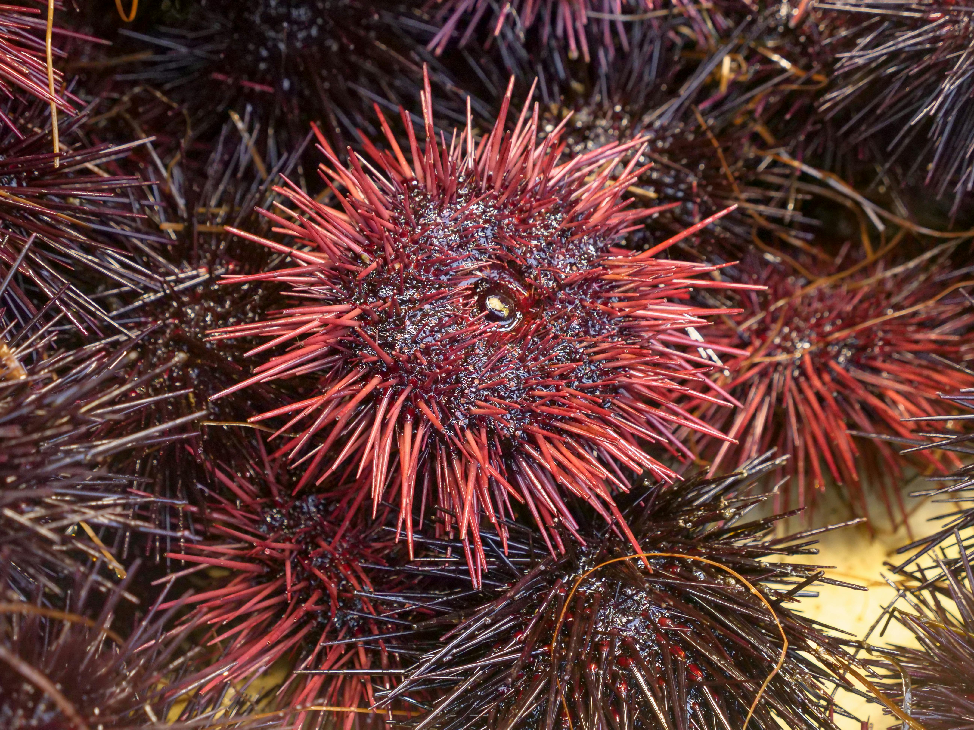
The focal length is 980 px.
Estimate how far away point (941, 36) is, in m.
0.389
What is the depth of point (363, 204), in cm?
32.3
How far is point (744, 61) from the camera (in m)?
0.448
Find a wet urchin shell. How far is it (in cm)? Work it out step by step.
Pixel: (480, 329)
Edge pixels: (231, 282), (706, 368)
Apparent span = √((706 − 231)² + (368 − 282)²) = 483 px
Actual span ≈ 16.0 cm
Distance from the camera = focal length × actual span / apparent span = 980 × 16.0 / 483 = 32.5 cm
